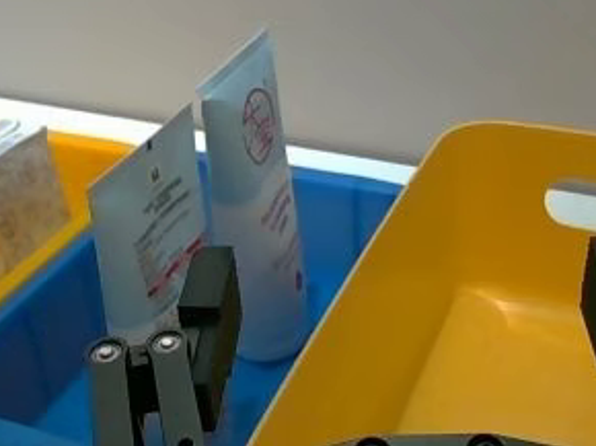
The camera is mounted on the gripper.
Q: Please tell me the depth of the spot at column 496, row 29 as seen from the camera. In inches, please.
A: 22.5 in
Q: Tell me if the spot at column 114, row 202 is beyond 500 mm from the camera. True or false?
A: false
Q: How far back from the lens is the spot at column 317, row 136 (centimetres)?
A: 69.0 cm
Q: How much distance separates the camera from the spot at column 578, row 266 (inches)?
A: 18.5 in
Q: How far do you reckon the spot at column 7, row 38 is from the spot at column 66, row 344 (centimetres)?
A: 41.2 cm
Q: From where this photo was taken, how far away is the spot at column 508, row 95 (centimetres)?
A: 59.9 cm
